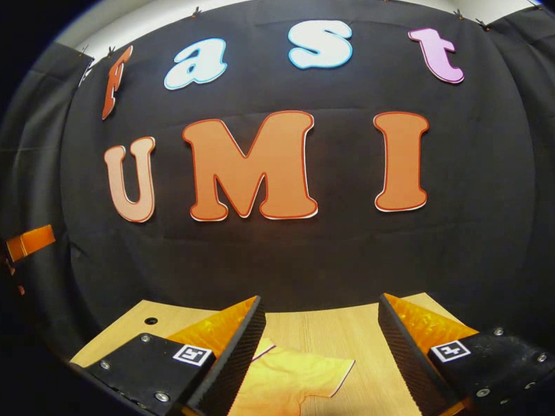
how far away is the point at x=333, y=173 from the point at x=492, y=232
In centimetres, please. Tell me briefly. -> roughly 62.4 cm
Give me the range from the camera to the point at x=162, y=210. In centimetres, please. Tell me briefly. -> Maybe 64.3 cm.
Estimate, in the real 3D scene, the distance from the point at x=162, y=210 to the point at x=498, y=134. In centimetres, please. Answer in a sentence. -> It's about 114.1 cm.
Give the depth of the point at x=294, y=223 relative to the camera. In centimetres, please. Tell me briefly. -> Roughly 58.6 cm from the viewpoint.
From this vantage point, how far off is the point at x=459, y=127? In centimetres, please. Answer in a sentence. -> It's 45.8 cm away.
